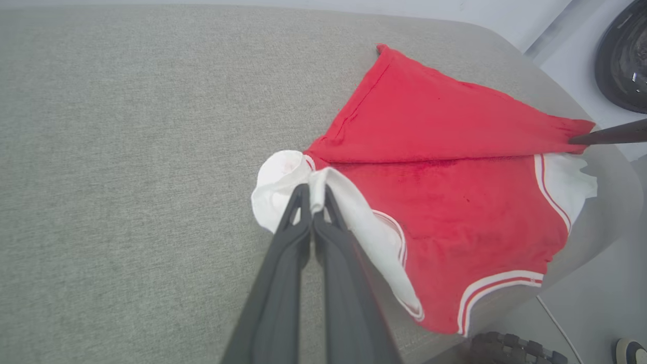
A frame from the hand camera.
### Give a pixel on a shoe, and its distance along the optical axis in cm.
I don't see the shoe anywhere in the frame.

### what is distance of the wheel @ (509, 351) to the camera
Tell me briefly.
It's about 44.2 cm away.

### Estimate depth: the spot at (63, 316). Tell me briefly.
15.5 cm or so.

